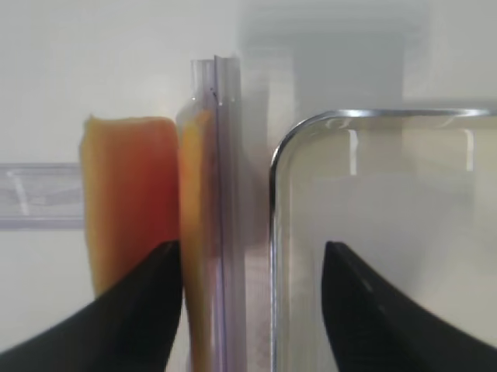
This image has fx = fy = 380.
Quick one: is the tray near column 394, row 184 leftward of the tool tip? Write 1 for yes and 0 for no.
0
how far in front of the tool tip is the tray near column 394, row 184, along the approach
2.9in.
